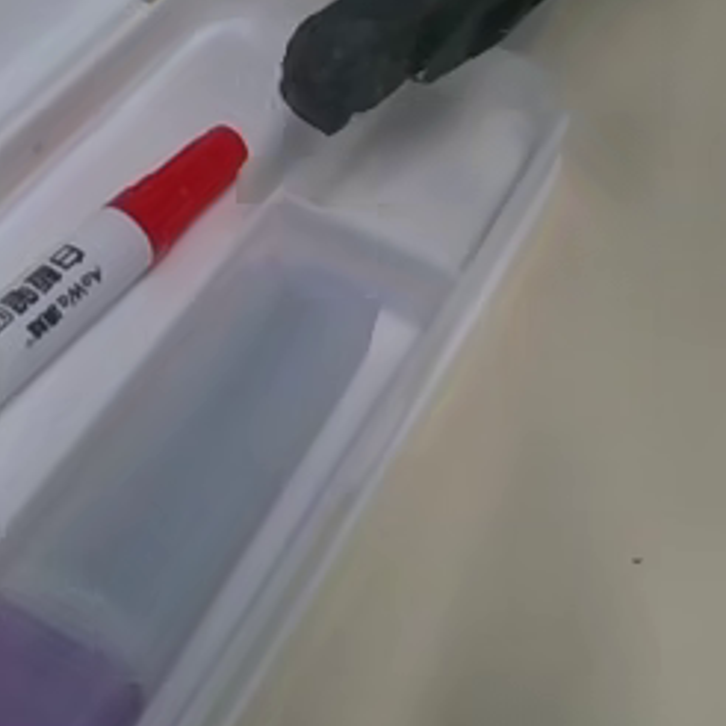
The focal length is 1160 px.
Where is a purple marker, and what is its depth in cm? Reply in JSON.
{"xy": [113, 638], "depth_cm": 16.6}
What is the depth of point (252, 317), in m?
0.207
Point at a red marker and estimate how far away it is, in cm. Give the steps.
Location: (81, 270)
Endpoints: (68, 239), (120, 296)
Size in pixels = sqrt((120 - 68)**2 + (296 - 239)**2) = 77 px
Physical size ~ 1.4 cm
Depth = focal length * physical size / size in pixels = 1160 * 1.4 / 77 = 21.1 cm
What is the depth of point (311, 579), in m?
0.177
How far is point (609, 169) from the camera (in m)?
0.238
